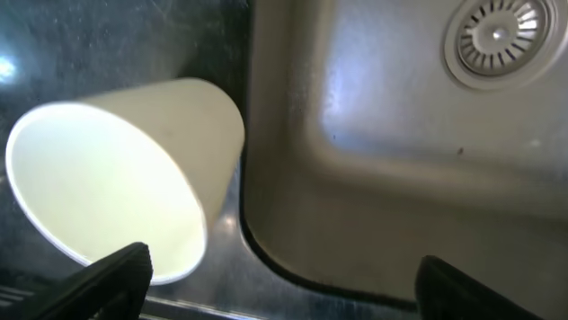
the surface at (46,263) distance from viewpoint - 0.29 meters
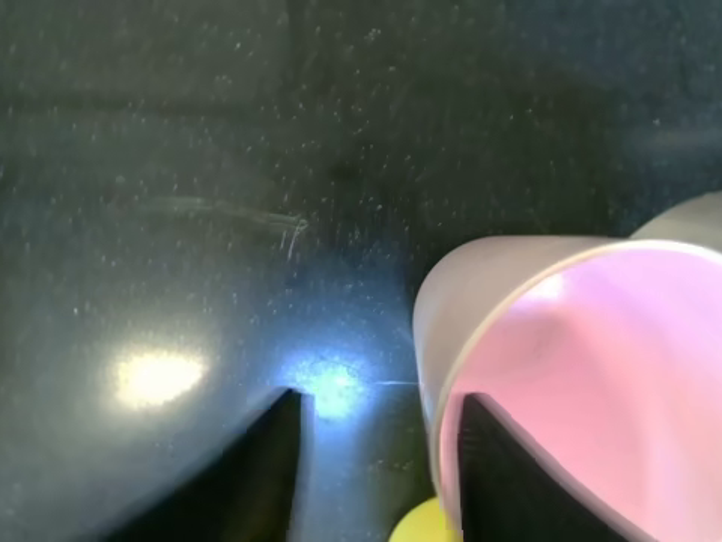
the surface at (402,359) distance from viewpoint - 0.18 meters
